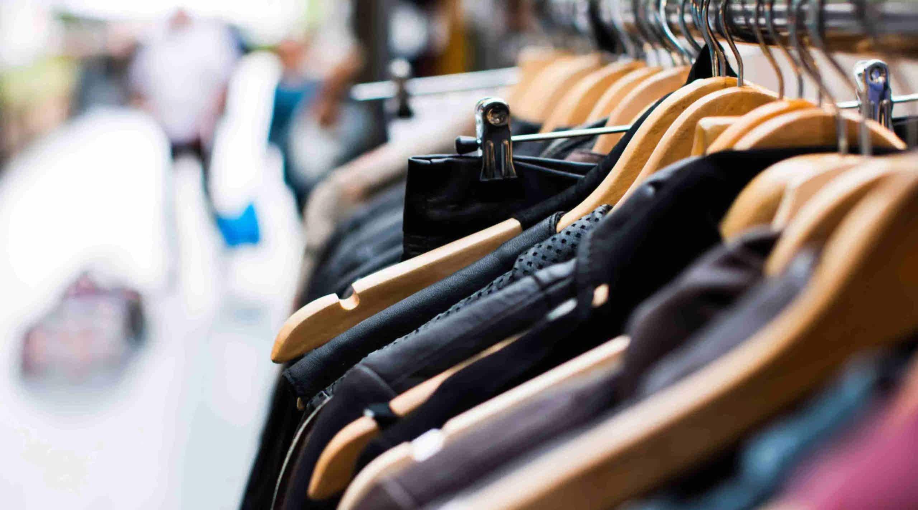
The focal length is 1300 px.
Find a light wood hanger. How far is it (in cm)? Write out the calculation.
Location: (473, 246)
Edges: (271, 356), (733, 81)
Apparent size = √((733 - 271)² + (356 - 81)²) = 538 px
Real size ≈ 23.0 cm
Distance = focal length · real size / apparent size = 1300 · 23.0 / 538 = 55.6 cm
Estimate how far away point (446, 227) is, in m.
0.589
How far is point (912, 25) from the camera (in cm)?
44.5
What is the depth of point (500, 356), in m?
0.473
